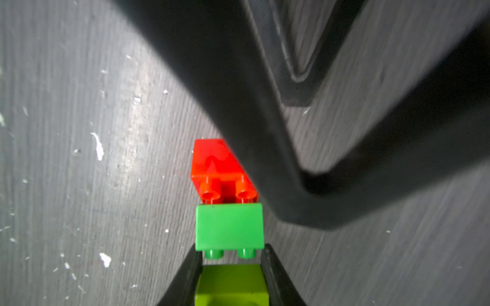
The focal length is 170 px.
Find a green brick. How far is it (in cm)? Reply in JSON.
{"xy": [228, 224], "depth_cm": 7.9}
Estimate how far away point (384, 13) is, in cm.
9.3
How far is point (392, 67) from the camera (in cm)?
9.8
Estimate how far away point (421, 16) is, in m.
0.094
